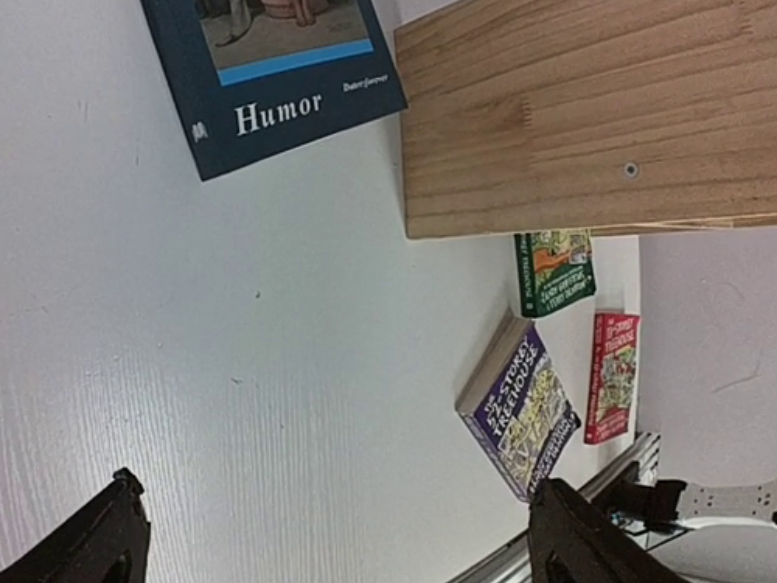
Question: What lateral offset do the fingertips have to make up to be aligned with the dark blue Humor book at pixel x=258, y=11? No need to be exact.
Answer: Left: 6 centimetres

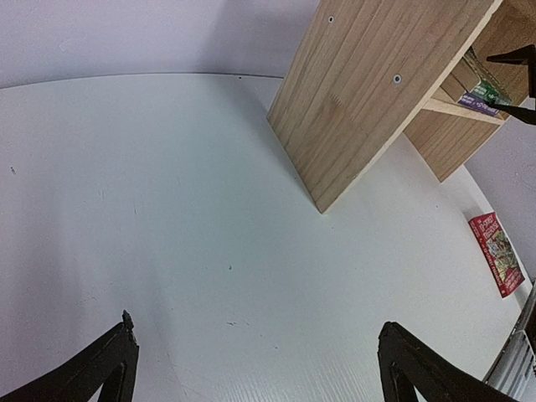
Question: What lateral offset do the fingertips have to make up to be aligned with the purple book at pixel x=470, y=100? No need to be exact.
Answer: Right: 27 centimetres

